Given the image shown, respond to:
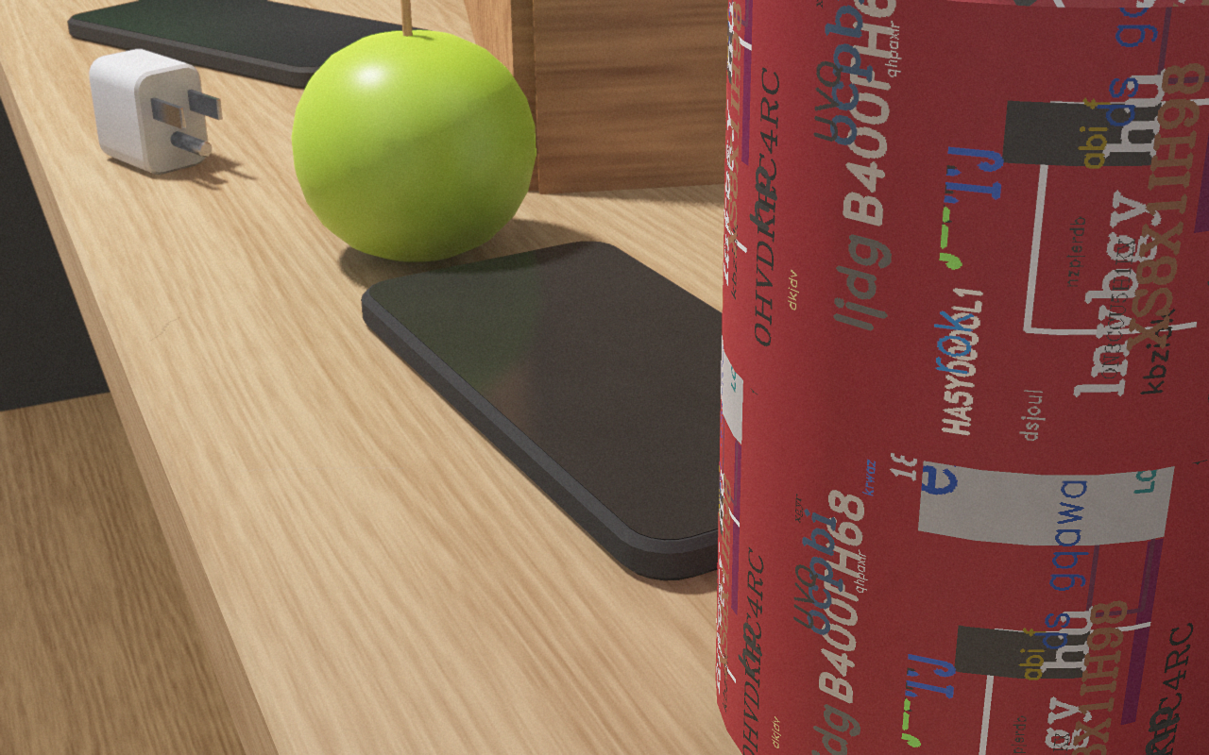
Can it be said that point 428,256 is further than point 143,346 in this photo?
Yes

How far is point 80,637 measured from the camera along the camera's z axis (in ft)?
5.195

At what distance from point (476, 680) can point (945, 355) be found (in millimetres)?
109

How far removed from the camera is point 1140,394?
18.4 cm

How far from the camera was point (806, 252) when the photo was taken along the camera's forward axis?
0.192 metres

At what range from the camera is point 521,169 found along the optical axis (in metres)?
0.415

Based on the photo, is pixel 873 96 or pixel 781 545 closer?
pixel 873 96

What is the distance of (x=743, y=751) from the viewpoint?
233 mm

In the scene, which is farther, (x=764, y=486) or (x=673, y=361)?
(x=673, y=361)

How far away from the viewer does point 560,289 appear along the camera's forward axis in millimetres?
390

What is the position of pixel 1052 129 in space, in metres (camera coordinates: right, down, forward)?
(0.047, -0.026, 0.171)

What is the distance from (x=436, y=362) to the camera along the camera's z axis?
354 millimetres

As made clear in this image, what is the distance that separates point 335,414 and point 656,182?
166 mm

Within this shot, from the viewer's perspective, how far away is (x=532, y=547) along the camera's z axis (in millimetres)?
298

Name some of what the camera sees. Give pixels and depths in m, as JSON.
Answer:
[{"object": "charger", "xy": [151, 110], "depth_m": 0.492}]

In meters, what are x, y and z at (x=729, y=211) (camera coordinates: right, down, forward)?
(0.016, -0.021, 0.210)

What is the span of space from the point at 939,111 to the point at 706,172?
1.022ft

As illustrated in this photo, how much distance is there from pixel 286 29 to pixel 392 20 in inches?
2.45
